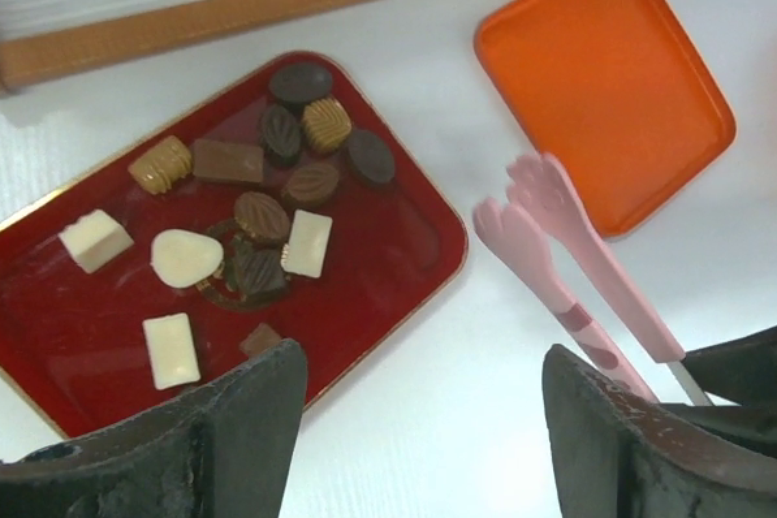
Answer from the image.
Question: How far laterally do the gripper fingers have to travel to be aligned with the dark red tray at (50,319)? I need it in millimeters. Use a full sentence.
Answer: Taken left-right from the claw, the dark red tray at (50,319) is located 195 mm left.

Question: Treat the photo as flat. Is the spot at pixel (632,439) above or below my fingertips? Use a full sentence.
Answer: In the photo, the spot at pixel (632,439) is below the fingertips.

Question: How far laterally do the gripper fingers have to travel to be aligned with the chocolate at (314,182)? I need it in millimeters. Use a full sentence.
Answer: Taken left-right from the claw, the chocolate at (314,182) is located 72 mm left.

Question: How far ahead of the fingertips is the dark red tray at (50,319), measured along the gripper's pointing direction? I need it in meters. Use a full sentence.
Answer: The dark red tray at (50,319) lies ahead of the gripper tips, along the gripper axis, by 0.082 m.

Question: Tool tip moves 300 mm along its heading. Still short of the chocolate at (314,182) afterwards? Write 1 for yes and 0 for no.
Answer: 0

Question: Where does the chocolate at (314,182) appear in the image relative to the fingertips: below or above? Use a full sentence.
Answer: In the image, the chocolate at (314,182) is above the fingertips.

